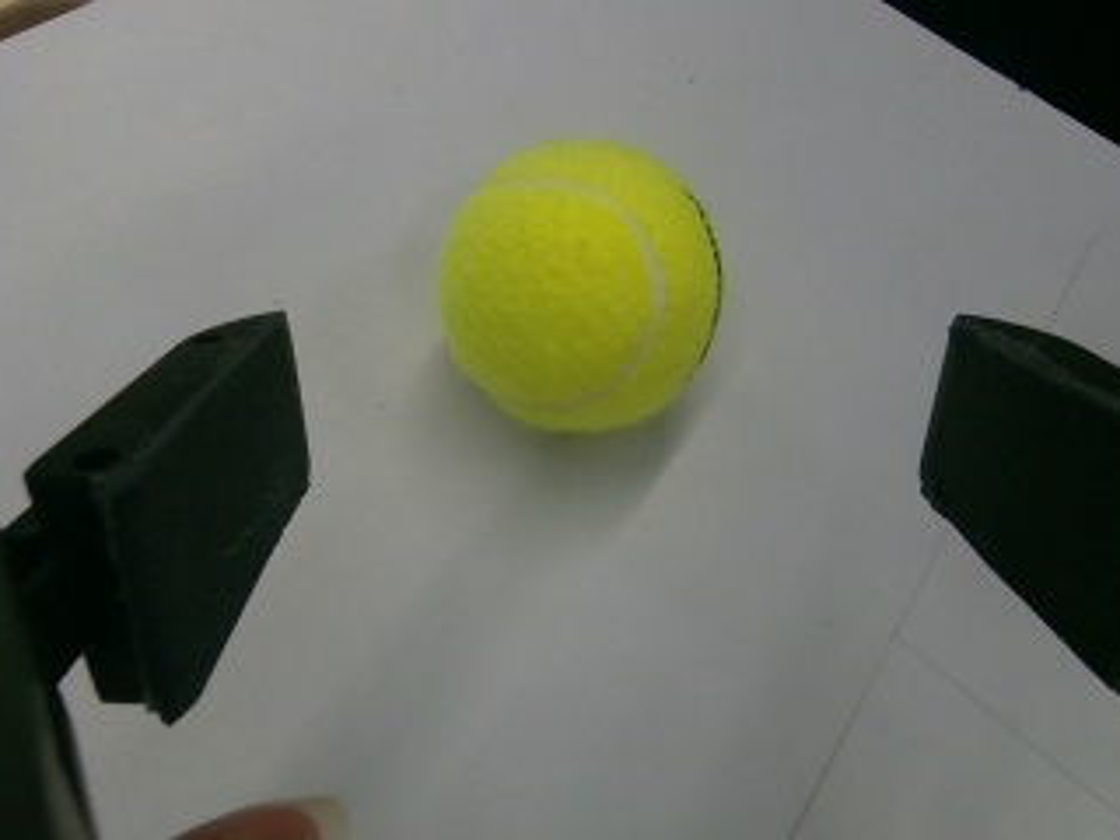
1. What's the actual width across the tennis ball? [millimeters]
60 mm
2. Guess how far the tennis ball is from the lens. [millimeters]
149 mm
